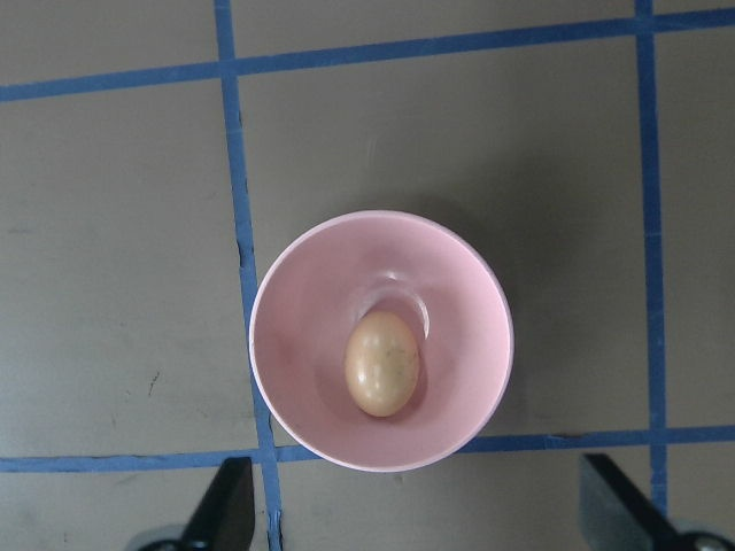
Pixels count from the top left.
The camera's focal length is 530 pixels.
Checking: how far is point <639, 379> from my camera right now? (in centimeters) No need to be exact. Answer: Roughly 32 centimeters from the viewpoint.
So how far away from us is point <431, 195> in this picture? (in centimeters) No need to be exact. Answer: 31 centimeters from the camera.
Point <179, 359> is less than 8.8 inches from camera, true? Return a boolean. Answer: false
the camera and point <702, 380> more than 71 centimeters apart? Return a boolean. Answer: false
